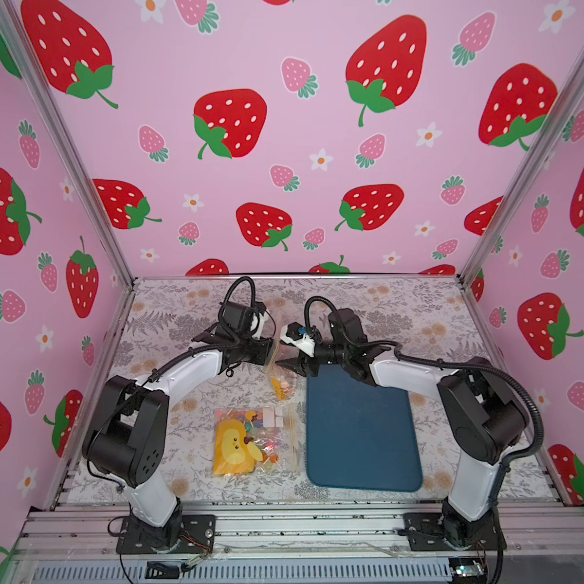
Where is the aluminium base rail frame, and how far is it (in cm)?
(382, 535), 76.5 cm
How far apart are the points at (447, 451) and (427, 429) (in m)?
0.07
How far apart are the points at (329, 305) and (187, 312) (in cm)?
60.9
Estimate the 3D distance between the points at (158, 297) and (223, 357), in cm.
62.6
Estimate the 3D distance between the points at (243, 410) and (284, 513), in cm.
26.5
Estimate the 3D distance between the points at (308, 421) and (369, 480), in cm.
19.4
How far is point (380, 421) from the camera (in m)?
0.91
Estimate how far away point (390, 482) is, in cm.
82.0
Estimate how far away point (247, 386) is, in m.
0.99
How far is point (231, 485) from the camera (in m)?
0.82
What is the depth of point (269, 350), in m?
0.83
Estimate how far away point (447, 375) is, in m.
0.55
